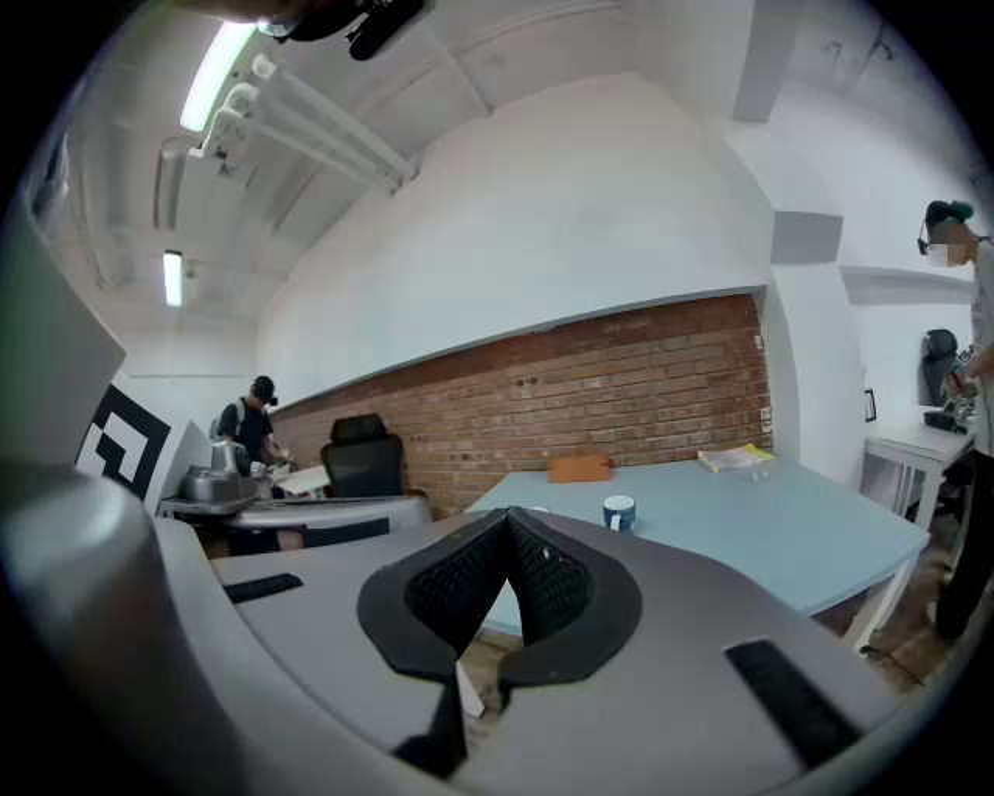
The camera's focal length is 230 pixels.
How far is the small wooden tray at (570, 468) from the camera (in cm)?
90.8
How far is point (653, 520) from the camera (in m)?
0.514
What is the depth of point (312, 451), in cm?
214.5
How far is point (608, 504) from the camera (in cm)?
50.1
